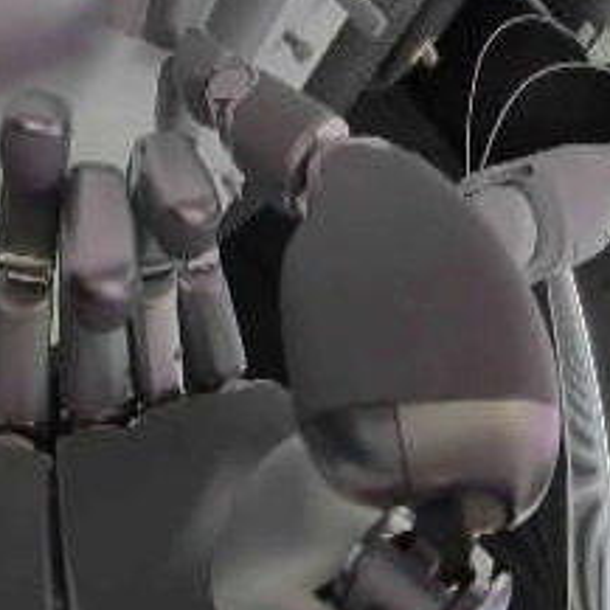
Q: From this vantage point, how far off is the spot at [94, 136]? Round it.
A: 15cm
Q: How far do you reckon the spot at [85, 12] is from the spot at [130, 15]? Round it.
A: 2cm
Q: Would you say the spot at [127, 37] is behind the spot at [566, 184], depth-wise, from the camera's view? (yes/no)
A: no
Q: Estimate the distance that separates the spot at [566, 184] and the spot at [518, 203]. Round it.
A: 7cm
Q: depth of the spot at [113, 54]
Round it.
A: 13cm
